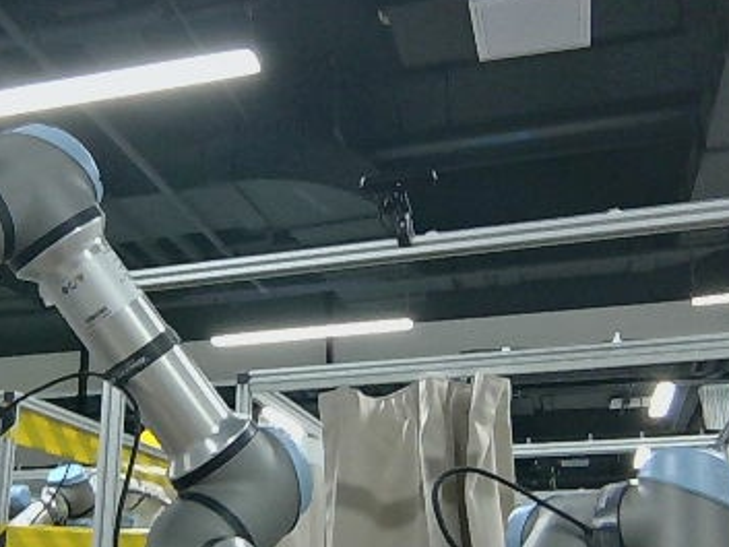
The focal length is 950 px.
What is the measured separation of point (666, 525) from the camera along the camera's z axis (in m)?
0.747

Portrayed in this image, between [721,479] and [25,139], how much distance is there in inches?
28.53

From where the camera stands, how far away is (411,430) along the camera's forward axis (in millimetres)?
2100

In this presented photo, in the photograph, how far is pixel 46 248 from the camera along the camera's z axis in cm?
94.1

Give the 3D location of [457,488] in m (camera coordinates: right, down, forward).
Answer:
(0.194, 0.451, 2.006)

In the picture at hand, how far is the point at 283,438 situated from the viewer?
1027 mm

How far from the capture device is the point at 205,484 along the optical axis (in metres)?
0.963

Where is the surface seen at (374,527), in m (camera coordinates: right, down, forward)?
(0.022, 0.551, 2.054)

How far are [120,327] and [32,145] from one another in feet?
0.678

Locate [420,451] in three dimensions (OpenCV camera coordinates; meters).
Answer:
(0.119, 0.381, 2.046)

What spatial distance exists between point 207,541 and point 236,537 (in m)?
0.030

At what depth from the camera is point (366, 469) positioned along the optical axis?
2103 mm

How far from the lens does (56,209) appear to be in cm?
94.7

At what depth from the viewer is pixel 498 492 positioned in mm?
1991

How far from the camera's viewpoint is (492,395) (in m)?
2.042
